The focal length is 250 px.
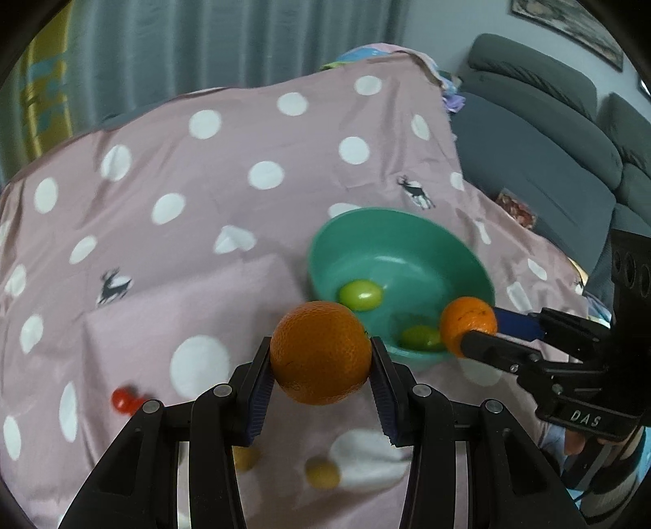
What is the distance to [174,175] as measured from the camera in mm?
392

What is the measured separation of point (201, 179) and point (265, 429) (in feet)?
1.408

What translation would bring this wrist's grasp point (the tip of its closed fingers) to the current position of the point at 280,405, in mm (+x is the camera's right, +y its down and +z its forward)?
(-39, 80, 74)

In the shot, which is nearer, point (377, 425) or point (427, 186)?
point (377, 425)

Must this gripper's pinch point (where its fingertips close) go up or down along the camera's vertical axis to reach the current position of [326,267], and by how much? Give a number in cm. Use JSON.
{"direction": "up", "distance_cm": 4.7}

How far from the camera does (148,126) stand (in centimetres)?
33.8

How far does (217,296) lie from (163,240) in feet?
0.565

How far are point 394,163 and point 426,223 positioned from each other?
268 millimetres

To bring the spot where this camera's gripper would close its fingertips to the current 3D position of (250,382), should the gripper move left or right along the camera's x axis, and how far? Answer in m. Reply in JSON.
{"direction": "left", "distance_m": 0.026}

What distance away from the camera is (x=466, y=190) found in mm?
558

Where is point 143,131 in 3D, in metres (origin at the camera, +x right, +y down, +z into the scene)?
(-0.355, -0.288, 0.335)

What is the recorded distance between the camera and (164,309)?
0.796 ft

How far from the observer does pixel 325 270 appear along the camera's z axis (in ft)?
0.961

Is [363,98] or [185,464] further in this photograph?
[363,98]

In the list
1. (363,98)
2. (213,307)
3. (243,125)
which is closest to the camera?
(213,307)

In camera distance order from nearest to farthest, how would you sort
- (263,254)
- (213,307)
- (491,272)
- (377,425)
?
(377,425) → (213,307) → (263,254) → (491,272)

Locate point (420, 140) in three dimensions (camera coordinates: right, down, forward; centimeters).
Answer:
(23.0, -32.5, 50.0)

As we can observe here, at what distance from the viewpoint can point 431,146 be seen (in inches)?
20.26

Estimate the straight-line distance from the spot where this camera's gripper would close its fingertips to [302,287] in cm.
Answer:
14.4

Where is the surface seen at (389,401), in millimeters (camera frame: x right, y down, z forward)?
(22, 42, 76)

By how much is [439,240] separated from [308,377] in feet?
0.920

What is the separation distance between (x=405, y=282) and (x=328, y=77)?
524mm

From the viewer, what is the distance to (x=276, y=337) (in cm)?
9.6

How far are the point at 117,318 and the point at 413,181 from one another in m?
0.589

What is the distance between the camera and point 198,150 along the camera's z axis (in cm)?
40.4

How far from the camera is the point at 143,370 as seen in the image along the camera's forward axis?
205 millimetres

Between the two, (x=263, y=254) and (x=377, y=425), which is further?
(x=263, y=254)
